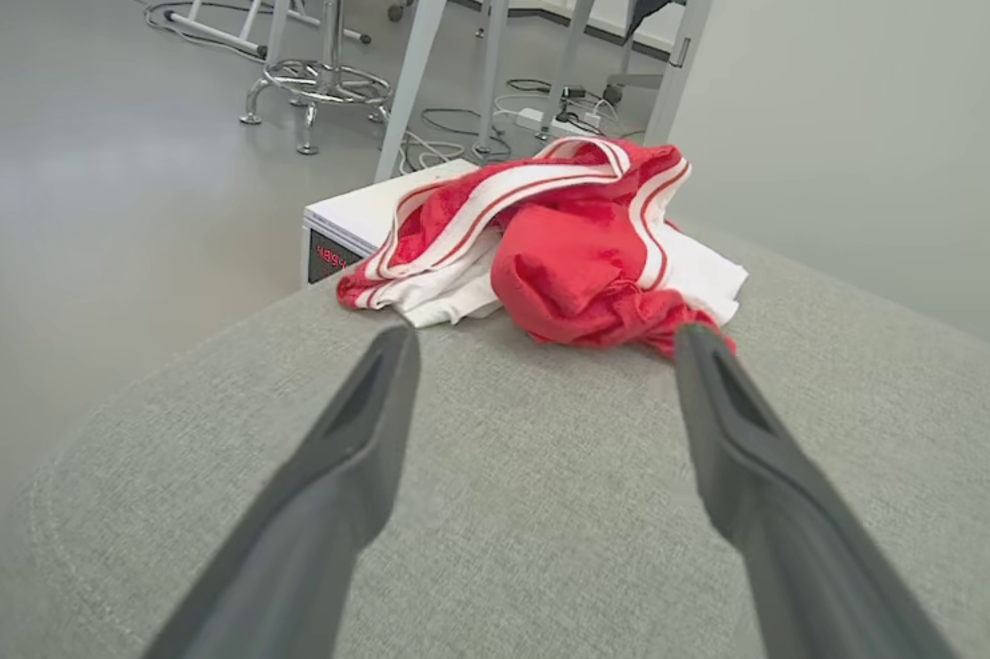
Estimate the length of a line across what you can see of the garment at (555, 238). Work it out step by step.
True size ≈ 21.1 cm
Edges: (395, 220), (722, 257)
Apparent size = √((722 − 395)² + (257 − 220)²) = 329 px
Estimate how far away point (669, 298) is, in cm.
33.7
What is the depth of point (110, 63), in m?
1.661
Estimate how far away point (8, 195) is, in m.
1.067
